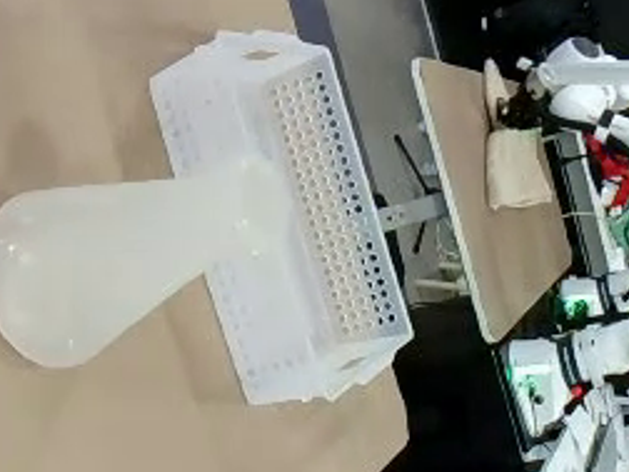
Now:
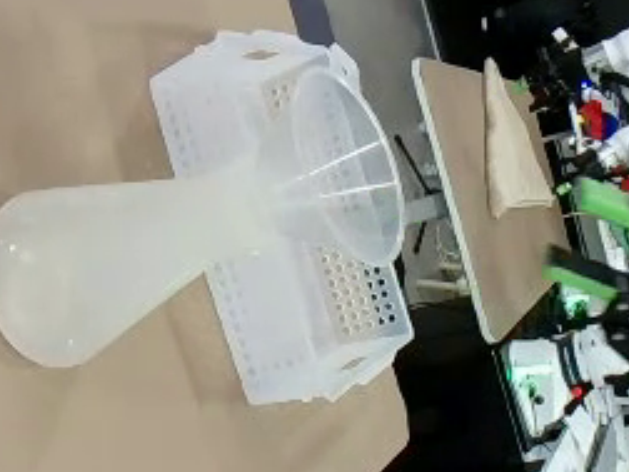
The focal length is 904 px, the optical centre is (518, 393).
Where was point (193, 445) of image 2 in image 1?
[193, 446]
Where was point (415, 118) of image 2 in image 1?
[414, 118]
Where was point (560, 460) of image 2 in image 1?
[559, 460]
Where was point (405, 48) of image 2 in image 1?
[405, 49]
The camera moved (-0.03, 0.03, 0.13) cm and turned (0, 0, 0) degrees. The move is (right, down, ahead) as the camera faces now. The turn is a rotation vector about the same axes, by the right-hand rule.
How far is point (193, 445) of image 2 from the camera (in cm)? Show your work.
Match in image 1: (193, 446)
Lens distortion: too large to triangulate
Depth by eye: about 60.1 cm
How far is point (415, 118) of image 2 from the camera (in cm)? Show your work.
Match in image 1: (414, 118)
Lens distortion: too large to triangulate
Depth by eye: about 422.9 cm
